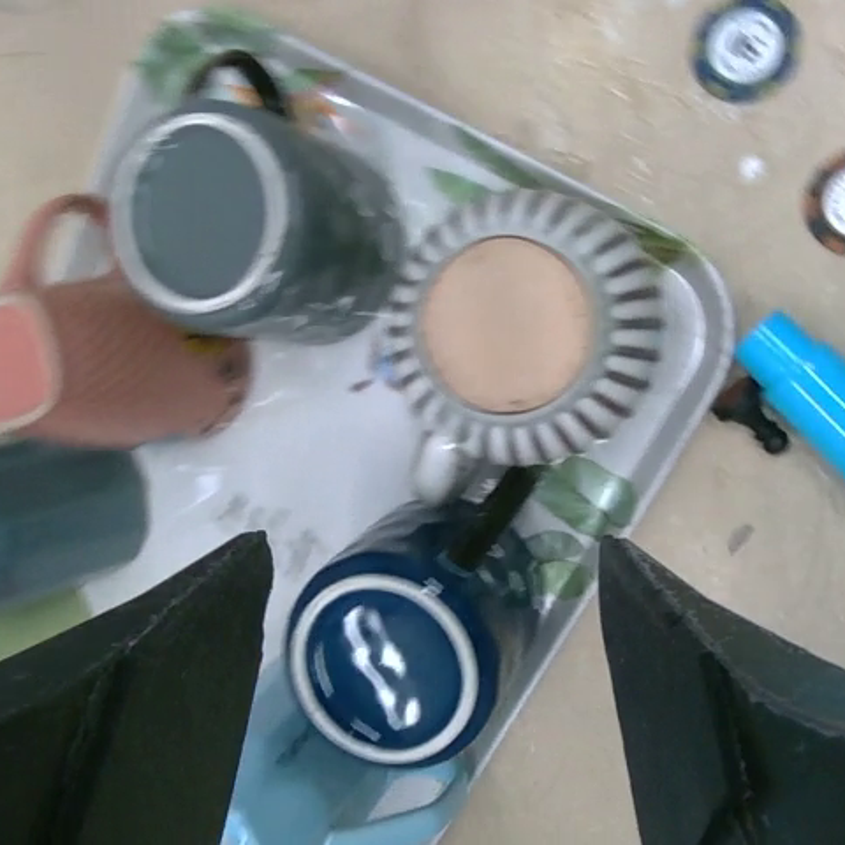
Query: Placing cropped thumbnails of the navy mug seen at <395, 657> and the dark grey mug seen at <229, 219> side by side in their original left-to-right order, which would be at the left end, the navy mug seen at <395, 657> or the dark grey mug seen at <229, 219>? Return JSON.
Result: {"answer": "the dark grey mug"}
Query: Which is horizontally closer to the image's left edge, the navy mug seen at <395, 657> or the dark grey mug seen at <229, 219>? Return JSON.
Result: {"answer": "the dark grey mug"}
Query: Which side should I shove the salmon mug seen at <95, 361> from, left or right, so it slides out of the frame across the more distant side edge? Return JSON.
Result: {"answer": "left"}
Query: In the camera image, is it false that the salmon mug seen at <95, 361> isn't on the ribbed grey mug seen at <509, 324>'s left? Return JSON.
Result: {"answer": "yes"}
